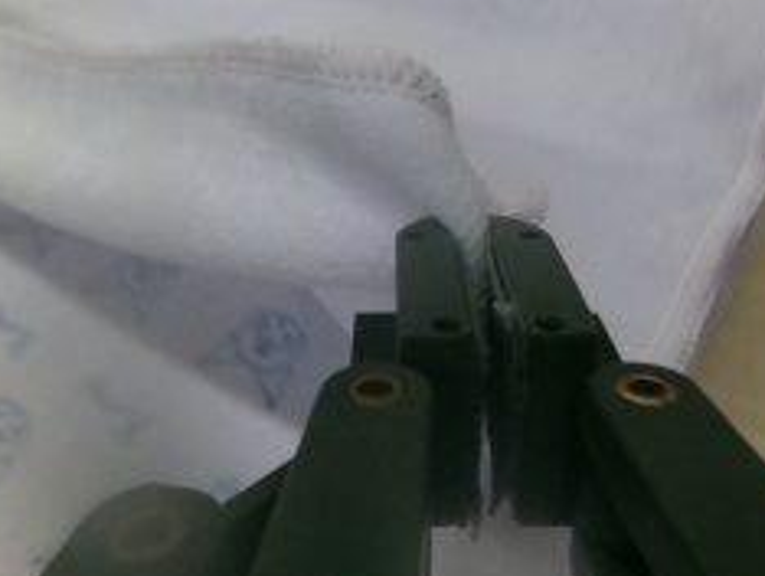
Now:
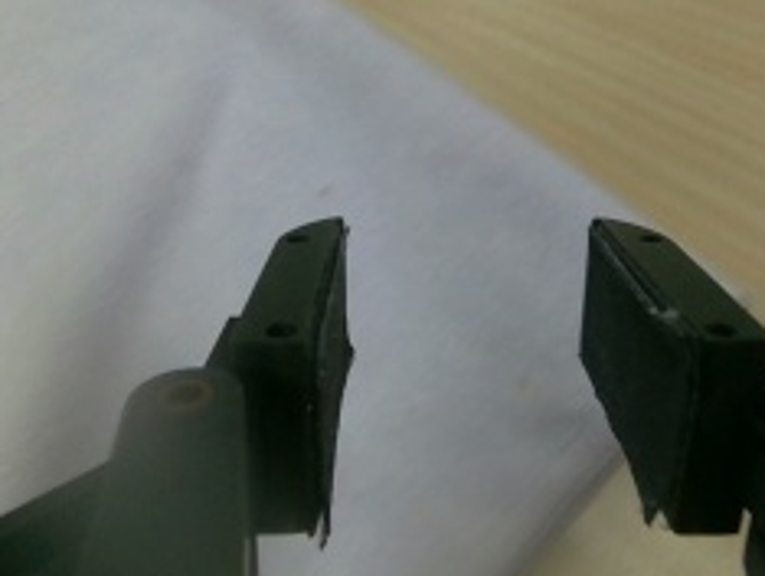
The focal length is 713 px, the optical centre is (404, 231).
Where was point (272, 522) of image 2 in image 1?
on the gripper
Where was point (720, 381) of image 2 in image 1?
on the gripper
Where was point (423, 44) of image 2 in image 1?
hidden
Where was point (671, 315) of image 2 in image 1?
on the gripper
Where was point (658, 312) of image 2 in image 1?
on the gripper
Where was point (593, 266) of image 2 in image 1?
on the gripper
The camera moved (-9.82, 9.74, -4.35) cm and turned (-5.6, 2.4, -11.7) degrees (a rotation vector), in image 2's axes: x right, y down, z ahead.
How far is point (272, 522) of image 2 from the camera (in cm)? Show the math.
In image 1: it moves with the camera, so can't triangulate
Estimated depth: about 7.7 cm
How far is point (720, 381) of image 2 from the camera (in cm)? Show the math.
In image 1: it moves with the camera, so can't triangulate
Estimated depth: about 6.9 cm
